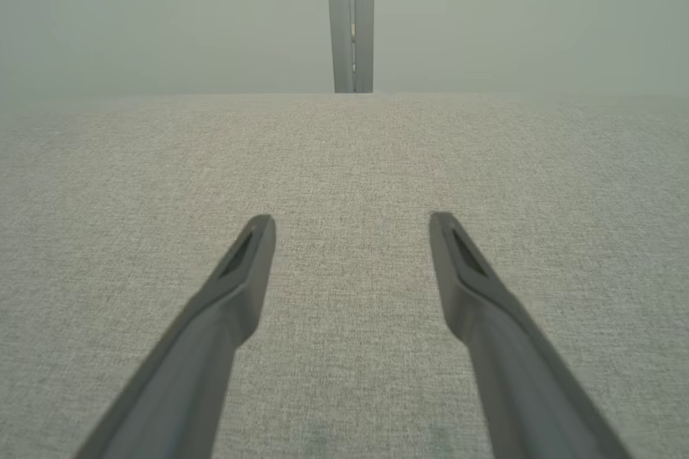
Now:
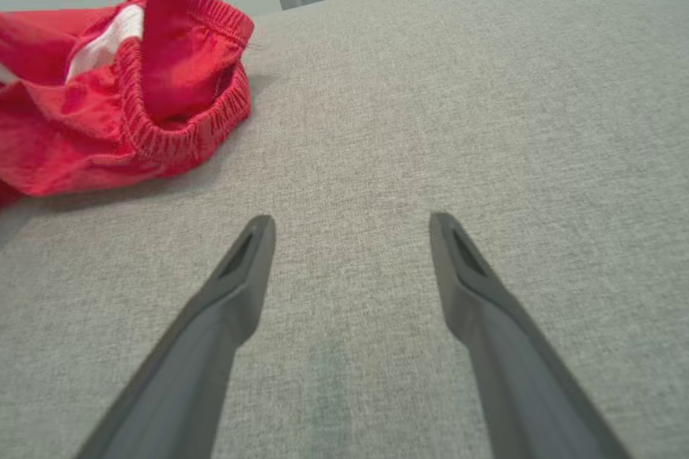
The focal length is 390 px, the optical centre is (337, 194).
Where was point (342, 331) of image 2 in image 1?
[383, 450]
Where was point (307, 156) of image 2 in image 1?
[362, 260]
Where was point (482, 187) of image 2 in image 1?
hidden
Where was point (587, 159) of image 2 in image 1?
[616, 326]
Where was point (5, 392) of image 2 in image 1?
[49, 435]
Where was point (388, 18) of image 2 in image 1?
[443, 134]
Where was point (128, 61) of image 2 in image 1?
moved
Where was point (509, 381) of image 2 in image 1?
on the gripper
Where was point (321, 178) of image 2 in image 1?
[374, 286]
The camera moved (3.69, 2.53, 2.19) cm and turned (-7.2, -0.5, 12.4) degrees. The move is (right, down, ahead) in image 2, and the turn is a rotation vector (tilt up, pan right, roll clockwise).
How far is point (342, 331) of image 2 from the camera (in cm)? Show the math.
In image 1: (383, 450)
Lens distortion: small
Corrected for the turn = (383, 450) rotated by (7.2, 0.5, -12.4) degrees = (429, 371)
Parallax in x = 429 − 342 = 87 px
Pixels from centre = 429 − 337 = 92 px
Depth = (focal length × move right − pixels from centre × move ahead) / parallax = (390 × 3.69 − 92 × 2.19) / 87 = (1439.1 − 201.48) / 87 = 1237.62 / 87 = 14.2 cm
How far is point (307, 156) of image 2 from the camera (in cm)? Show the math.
In image 1: (362, 260)
Lens distortion: small
Corrected for the turn = (362, 260) rotated by (7.2, 0.5, -12.4) degrees = (373, 204)
Parallax in x = 373 − 307 = 66 px
Pixels from centre = 373 − 337 = 36 px
Depth = (focal length × move right − pixels from centre × move ahead) / parallax = (390 × 3.69 − 36 × 2.19) / 66 = (1439.1 − 78.84) / 66 = 1360.26 / 66 = 20.6 cm
